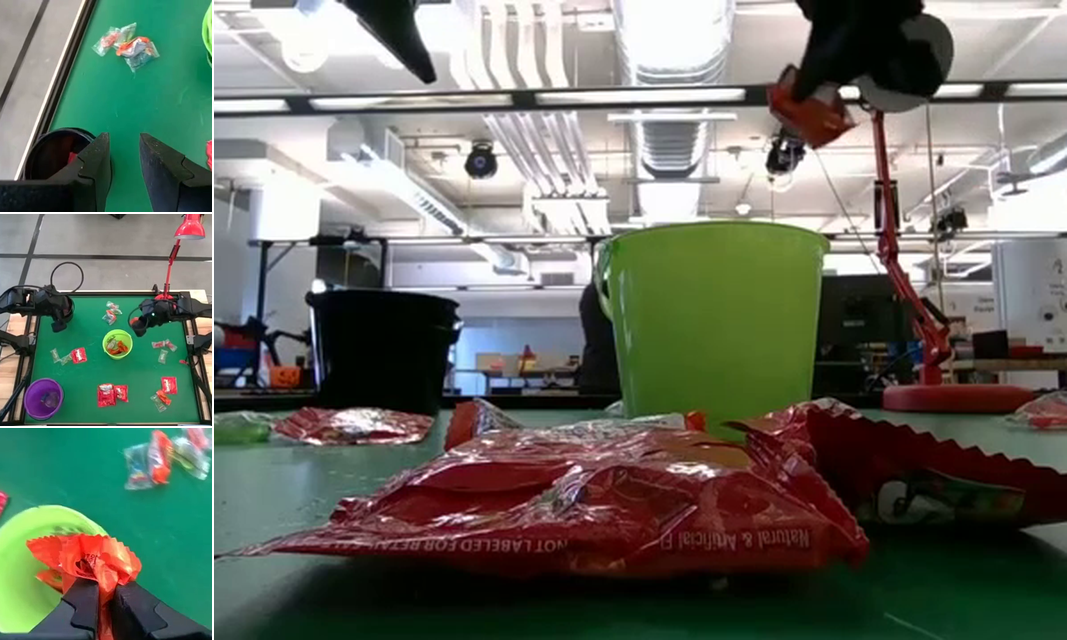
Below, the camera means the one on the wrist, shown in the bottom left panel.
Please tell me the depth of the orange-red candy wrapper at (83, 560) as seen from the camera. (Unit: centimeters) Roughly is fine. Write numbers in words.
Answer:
ten centimetres
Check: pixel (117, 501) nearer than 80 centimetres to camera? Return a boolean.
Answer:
true
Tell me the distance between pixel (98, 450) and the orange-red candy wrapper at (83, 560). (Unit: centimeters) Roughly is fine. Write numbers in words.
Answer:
thirty-four centimetres
